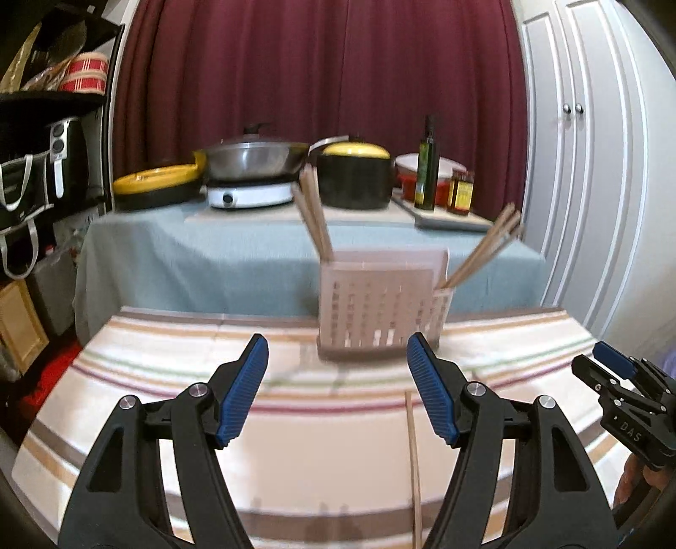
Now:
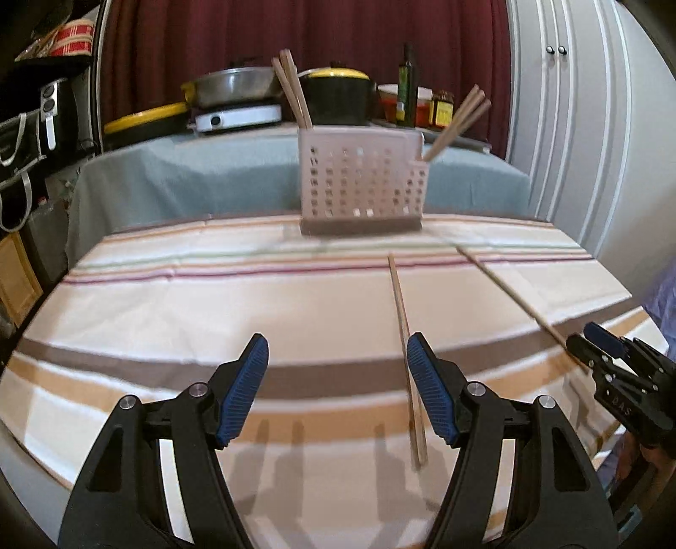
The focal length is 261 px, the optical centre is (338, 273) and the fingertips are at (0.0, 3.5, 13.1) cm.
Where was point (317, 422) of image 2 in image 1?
out of view
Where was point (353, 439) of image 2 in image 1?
out of view
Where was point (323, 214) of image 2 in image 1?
[342, 345]
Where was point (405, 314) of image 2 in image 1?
[417, 463]
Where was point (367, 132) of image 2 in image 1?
[393, 267]
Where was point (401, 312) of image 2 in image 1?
[414, 461]
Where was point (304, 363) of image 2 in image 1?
[321, 515]
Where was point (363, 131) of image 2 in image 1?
[387, 266]
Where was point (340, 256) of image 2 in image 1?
[358, 392]
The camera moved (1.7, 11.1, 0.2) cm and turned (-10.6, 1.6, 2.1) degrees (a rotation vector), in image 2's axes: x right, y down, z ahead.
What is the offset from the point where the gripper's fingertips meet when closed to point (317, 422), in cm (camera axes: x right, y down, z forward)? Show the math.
Same point in image 1: out of view, so can't triangulate
Depth by eye ≈ 15.1 cm
Right of the camera ≈ -1.4 cm
Down from the camera ≈ 9.8 cm
From the fingertips = (right, down, depth) - fingertips = (-1.4, 9.8, 15.1) - (0.0, 3.5, 13.1) = (-1.4, 6.3, 2.0) cm
Is that point where the fingertips would close? no
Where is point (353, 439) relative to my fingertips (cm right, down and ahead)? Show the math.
Same point in image 1: out of view, so can't triangulate
Depth by eye ≈ 14.1 cm
Right of the camera ≈ 1.0 cm
Down from the camera ≈ 10.6 cm
From the fingertips = (right, down, depth) - fingertips = (1.0, 10.6, 14.1) - (0.0, 3.5, 13.1) = (1.0, 7.1, 1.0) cm
Is that point where the fingertips would close? no
